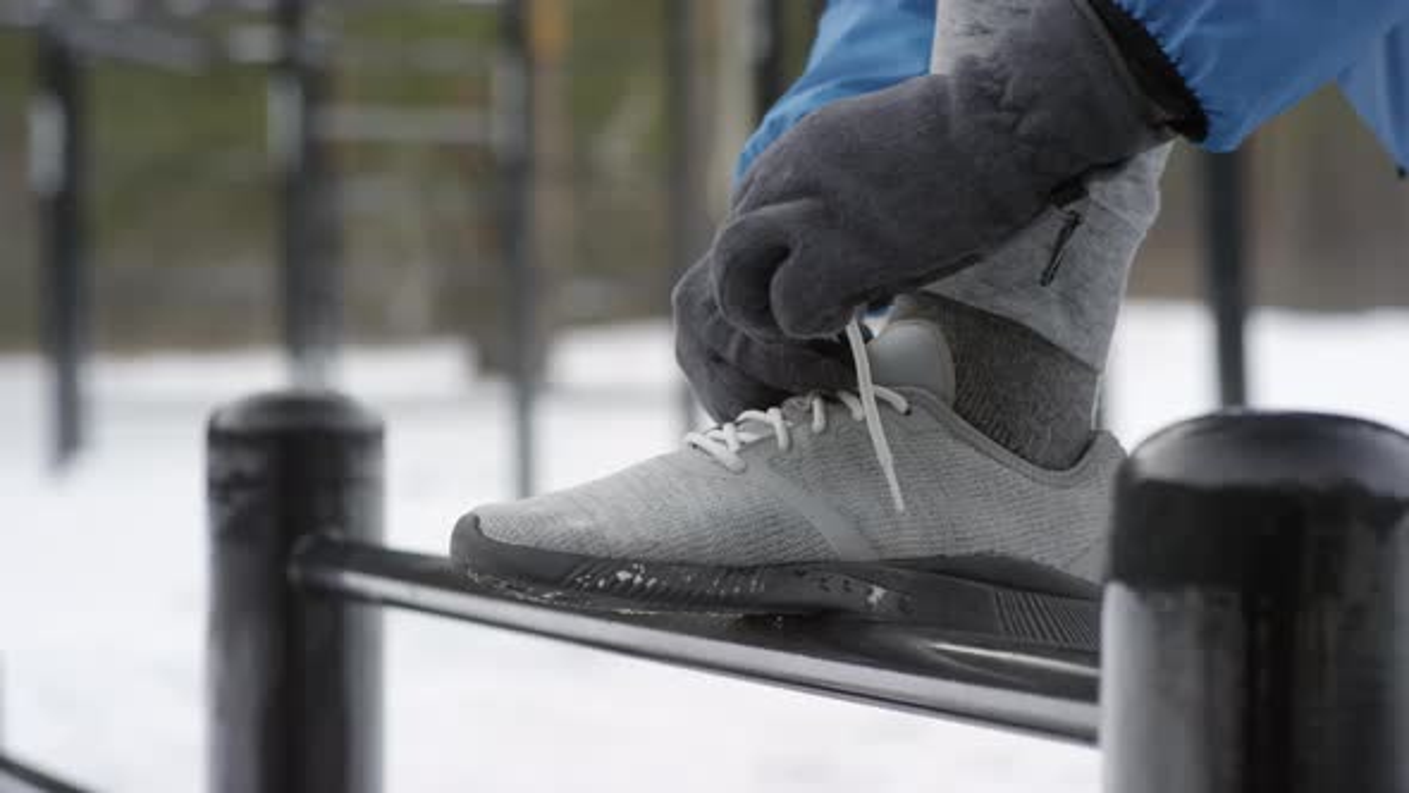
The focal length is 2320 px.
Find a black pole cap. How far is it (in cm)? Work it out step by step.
Pixel: (294, 414)
Opposite edges: (211, 416), (380, 419)
Size in pixels = √((380 - 211)² + (419 - 416)²) = 169 px
Physical size ≈ 9.1 cm
Depth = focal length · physical size / size in pixels = 2320 · 9.1 / 169 = 124.9 cm
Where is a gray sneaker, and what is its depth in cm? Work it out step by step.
Pixel: (825, 517)
Opposite edges: (457, 531), (1106, 507)
Size in pixels = √((1106 - 457)² + (531 - 507)²) = 649 px
Physical size ≈ 27.3 cm
Depth = focal length · physical size / size in pixels = 2320 · 27.3 / 649 = 97.6 cm
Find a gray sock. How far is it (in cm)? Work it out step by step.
Pixel: (1013, 383)
Opposite edges: (913, 294), (1085, 447)
Size in pixels = √((1085 - 913)² + (447 - 294)²) = 230 px
Physical size ≈ 10.4 cm
Depth = focal length · physical size / size in pixels = 2320 · 10.4 / 230 = 104.9 cm
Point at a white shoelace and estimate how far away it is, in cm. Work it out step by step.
Pixel: (817, 402)
Opposite edges: (688, 445), (908, 402)
Size in pixels = √((908 - 688)² + (445 - 402)²) = 224 px
Physical size ≈ 9.6 cm
Depth = focal length · physical size / size in pixels = 2320 · 9.6 / 224 = 99.4 cm
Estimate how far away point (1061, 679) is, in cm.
81.8
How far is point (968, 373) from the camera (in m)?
1.044
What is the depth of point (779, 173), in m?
0.933
